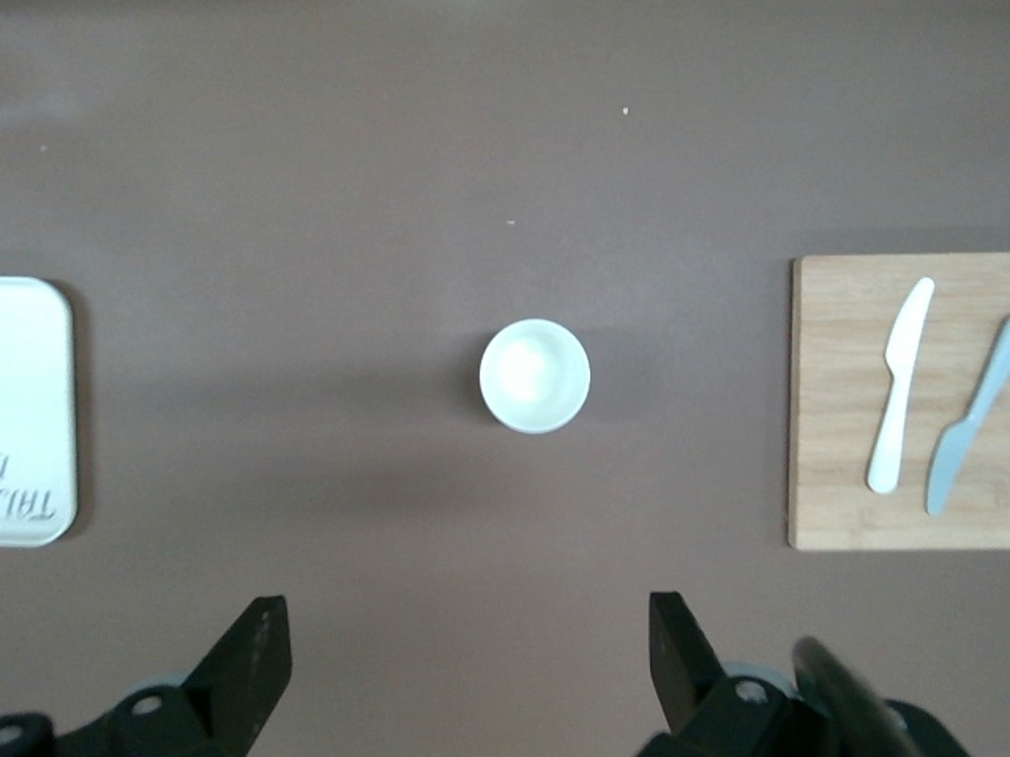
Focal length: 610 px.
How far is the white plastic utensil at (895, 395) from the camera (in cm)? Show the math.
Actual span ≈ 16.8 cm
Edges: (877, 492), (916, 284)
Apparent span = sqrt((916 - 877)^2 + (492 - 284)^2) = 212 px
Distance = focal length * actual span / apparent span = 610 * 16.8 / 212 = 48.3 cm
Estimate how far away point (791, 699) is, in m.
0.107
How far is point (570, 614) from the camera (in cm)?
51.0
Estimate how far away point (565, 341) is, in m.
0.427
